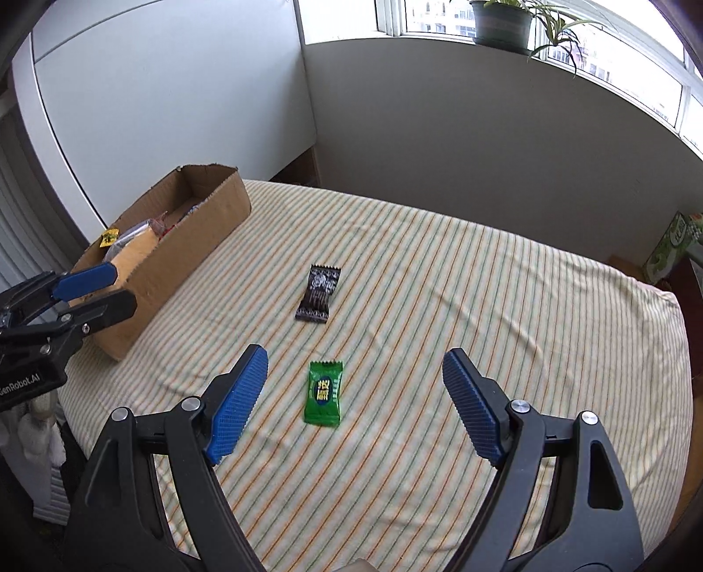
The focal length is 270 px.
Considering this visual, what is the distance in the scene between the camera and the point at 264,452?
0.498 feet

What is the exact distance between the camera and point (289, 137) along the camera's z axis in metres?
0.643

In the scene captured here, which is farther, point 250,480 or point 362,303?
point 362,303

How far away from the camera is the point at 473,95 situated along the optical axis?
0.458 m

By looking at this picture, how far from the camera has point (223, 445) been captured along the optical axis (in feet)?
0.207

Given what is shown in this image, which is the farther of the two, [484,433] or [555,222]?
[555,222]

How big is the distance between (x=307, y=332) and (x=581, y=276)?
0.281 meters

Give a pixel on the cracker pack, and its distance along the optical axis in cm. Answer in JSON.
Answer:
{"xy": [136, 247], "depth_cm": 22.6}

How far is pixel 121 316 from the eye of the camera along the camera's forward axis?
0.115m

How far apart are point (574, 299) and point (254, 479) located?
1.016 ft

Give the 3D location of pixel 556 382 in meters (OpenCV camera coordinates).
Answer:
(0.159, 0.082, 0.157)

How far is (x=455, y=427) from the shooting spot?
0.153m

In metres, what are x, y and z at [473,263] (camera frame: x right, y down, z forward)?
(0.114, -0.014, 0.238)

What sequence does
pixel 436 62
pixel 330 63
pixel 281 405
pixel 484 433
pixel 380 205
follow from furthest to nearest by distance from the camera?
pixel 330 63, pixel 436 62, pixel 380 205, pixel 281 405, pixel 484 433

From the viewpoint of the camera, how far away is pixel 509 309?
0.203 meters

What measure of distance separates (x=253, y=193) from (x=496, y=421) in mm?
377

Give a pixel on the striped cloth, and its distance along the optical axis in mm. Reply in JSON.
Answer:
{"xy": [483, 308], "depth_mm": 208}

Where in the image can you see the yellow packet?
(108,239)

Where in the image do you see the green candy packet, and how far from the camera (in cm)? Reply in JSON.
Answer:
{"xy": [324, 393], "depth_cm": 17.4}

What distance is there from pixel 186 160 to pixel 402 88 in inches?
19.73

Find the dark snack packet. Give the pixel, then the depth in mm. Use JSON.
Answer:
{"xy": [320, 294], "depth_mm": 225}

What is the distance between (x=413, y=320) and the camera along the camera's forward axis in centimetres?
21.0

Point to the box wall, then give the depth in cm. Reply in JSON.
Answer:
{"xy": [189, 247], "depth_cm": 24.9}
